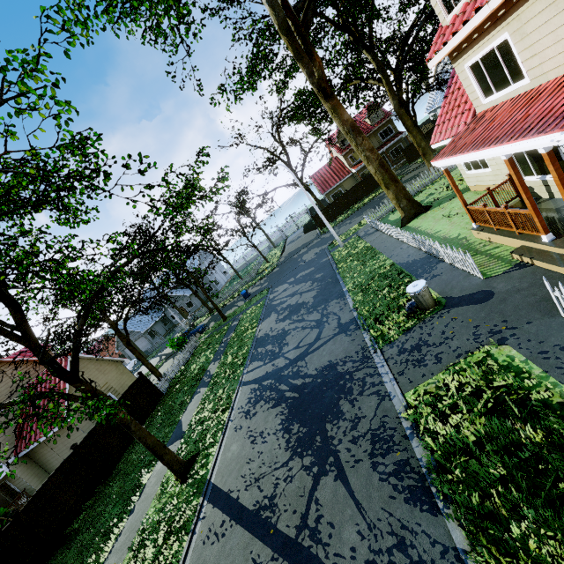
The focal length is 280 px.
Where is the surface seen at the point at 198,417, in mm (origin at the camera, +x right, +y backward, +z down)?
(-4123, -13961, 6697)

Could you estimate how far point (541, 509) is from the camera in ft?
13.1

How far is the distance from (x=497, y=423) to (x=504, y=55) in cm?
940

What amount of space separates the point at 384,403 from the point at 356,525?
2.86 meters

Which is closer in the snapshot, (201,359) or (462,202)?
(462,202)

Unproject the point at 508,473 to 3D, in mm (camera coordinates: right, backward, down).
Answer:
(3741, -4648, 3159)

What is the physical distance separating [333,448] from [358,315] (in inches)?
246

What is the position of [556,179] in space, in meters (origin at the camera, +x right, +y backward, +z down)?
(6.05, -6.21, -2.26)

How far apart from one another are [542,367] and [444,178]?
18901mm

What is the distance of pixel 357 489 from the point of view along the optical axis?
6.09 metres

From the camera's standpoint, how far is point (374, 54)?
22.0 meters

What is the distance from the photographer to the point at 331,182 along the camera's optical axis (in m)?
43.1

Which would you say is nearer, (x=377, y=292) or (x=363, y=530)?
(x=363, y=530)

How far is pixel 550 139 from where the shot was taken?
5.51m

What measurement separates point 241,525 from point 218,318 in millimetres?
27126

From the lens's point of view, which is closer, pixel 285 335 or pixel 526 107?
pixel 526 107

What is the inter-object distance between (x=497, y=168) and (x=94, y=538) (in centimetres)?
2208

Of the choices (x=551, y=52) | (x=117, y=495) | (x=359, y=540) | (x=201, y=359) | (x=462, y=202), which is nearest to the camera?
(x=359, y=540)

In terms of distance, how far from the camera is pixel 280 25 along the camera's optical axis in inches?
626

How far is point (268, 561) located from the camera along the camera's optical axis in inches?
237

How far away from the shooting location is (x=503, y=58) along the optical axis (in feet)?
25.6

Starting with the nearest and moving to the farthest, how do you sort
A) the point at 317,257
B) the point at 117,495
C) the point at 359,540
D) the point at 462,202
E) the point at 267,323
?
the point at 359,540
the point at 462,202
the point at 117,495
the point at 267,323
the point at 317,257

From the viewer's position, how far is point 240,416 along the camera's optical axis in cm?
1178
